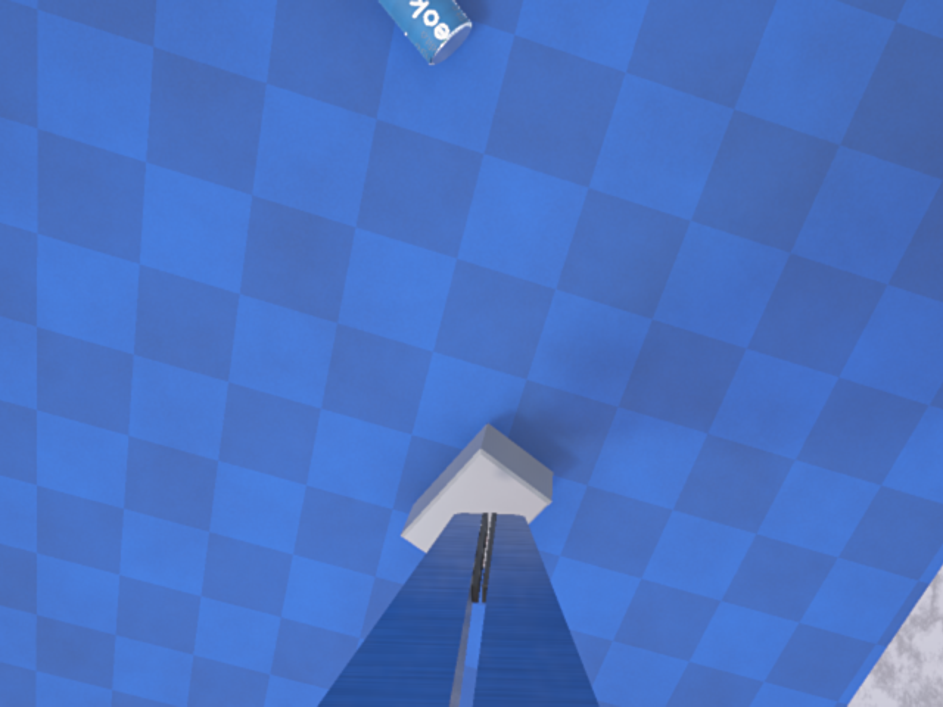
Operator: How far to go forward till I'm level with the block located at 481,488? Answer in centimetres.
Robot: 1.8 centimetres
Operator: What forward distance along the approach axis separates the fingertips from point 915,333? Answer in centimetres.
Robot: 3.3 centimetres
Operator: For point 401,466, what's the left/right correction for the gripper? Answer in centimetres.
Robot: 3.3 centimetres left
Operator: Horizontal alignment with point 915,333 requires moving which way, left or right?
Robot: right
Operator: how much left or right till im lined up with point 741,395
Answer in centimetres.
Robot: 7.7 centimetres right
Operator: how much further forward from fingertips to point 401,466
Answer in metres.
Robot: 0.038 metres
